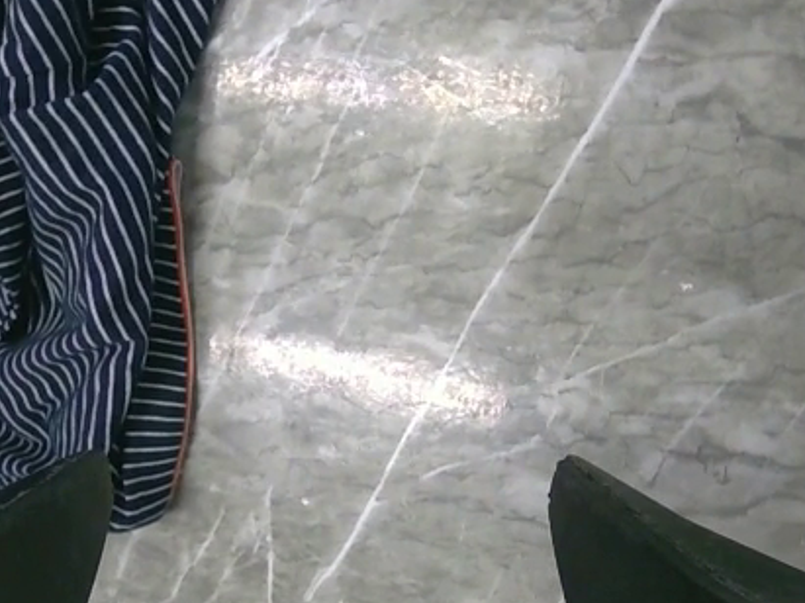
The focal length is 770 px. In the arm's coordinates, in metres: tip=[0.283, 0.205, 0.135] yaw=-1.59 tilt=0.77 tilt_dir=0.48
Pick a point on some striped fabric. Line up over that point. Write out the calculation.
Striped fabric: pixel (26, 345)
Spot straight below the gripper: (496, 357)
Offset right in the image ≈ -0.188 m
Offset up in the image ≈ -0.005 m
Image right, in the arm's axes = (cos(yaw), sin(yaw)) = (cos(-1.59), sin(-1.59)) = (-0.019, -1.000)
Image up, in the arm's axes = (-sin(yaw), cos(yaw)) = (1.000, -0.019)
Move = offset right * image right + offset up * image up = -0.188 * (-0.019, -1.000) + (-0.005) * (1.000, -0.019) = (-0.001, 0.188) m
New position = tip + move = (0.283, 0.205) + (-0.001, 0.188) = (0.282, 0.393) m
Length of the move = sqrt((-0.001)^2 + 0.188^2) = 0.188 m
Lined up to begin with (within 0.02 m)? 0.188 >= 0.02, so no
